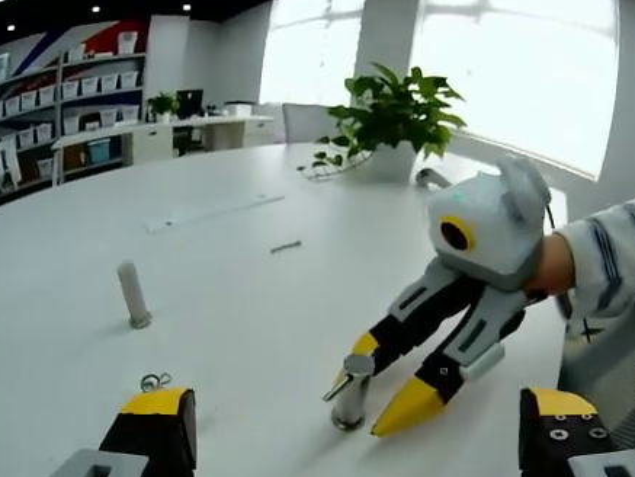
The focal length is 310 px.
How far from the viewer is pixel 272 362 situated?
0.827 feet

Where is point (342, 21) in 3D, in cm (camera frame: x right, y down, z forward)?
(19.9, -247.0, 285.6)

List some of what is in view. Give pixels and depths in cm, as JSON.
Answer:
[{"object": "loose cotter pin", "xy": [285, 247], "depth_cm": 44.8}]

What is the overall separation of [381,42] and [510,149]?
1.57m

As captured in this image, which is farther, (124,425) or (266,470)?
(266,470)

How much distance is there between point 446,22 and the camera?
80.51 inches

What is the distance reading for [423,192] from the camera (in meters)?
0.82

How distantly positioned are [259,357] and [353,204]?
455mm

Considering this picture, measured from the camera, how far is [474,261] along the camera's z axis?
0.598 feet

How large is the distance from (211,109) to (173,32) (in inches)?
92.13

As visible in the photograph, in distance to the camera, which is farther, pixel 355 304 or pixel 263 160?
pixel 263 160

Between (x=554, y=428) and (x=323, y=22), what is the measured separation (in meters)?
4.00

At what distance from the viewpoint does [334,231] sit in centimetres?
51.5

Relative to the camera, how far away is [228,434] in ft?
0.60

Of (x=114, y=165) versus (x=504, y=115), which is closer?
(x=504, y=115)

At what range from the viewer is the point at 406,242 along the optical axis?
0.50 meters

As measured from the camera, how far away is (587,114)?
1.46 meters

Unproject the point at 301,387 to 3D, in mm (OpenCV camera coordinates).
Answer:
(-15, 120, 230)
